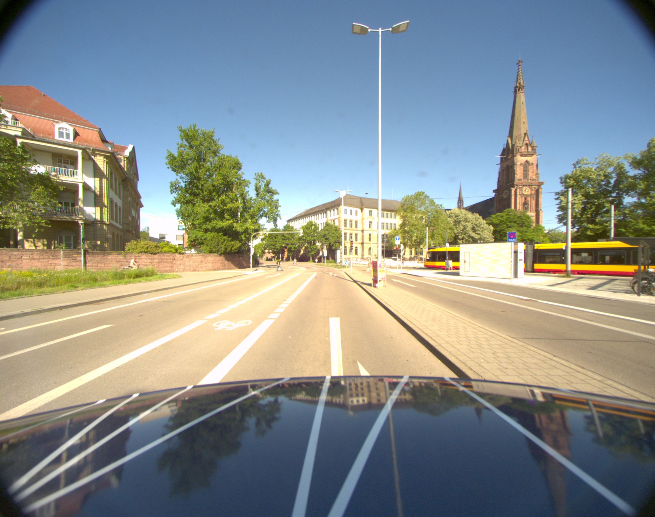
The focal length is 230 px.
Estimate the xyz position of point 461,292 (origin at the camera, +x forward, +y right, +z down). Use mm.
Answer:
(11539, 6637, 1559)

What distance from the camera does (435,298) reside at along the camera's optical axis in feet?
31.0

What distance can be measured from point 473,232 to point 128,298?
240 ft

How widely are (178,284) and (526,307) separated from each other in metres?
18.4

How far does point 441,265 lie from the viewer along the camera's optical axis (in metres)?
33.3

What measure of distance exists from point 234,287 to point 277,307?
291 inches

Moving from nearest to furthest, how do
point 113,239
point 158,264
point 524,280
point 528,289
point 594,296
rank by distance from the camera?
point 594,296 < point 528,289 < point 524,280 < point 158,264 < point 113,239

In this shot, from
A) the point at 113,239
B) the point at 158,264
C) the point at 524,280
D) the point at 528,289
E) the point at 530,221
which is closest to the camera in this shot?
the point at 528,289

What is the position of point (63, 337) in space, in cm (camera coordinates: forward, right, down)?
(541, -624, 179)

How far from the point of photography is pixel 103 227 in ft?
97.8

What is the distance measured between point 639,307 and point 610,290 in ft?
20.4

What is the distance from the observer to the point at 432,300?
29.1ft

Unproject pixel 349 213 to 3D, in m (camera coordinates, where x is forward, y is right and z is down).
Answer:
(78.06, 7.09, -16.03)

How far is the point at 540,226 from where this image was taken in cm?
7902

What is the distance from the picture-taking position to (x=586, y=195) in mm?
41438

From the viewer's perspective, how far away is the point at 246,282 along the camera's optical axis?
17582mm

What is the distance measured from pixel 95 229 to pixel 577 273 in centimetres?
5452

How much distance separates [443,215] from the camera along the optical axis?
6203 cm

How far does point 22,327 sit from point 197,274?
19.3 m

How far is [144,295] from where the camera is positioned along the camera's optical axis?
11.5 metres

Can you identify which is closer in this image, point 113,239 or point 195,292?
point 195,292

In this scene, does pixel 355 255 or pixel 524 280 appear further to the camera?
pixel 355 255

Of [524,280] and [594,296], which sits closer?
[594,296]
